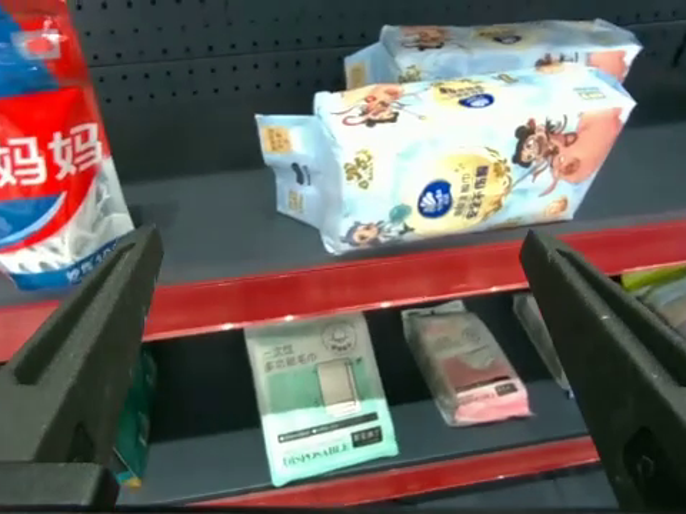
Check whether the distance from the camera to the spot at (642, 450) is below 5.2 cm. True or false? false
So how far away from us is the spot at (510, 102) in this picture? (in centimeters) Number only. 31.7
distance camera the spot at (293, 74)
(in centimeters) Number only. 53.9
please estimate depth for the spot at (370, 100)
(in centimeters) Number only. 31.4
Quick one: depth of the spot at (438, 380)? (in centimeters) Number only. 69.6
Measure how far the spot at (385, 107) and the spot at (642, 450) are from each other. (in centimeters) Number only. 25.9
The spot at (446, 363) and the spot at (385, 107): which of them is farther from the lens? spot at (446, 363)
